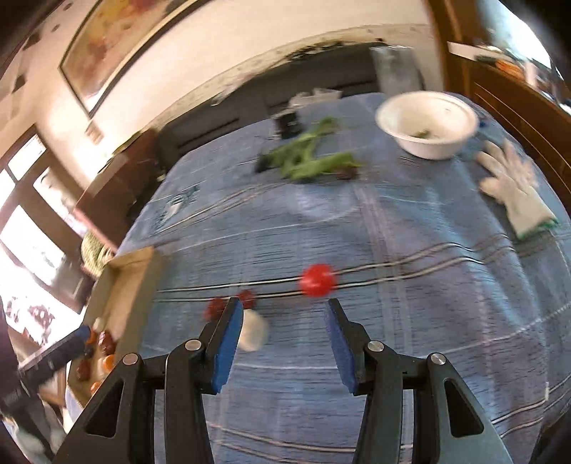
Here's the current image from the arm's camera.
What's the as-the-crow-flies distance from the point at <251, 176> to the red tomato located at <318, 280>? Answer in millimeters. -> 259 mm.
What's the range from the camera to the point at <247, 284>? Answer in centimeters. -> 23.5 cm.
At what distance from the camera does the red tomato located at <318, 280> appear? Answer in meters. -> 0.185 m.
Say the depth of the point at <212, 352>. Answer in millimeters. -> 73 mm.
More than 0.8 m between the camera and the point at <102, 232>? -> Yes.
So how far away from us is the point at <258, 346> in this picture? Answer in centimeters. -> 18.2 cm.
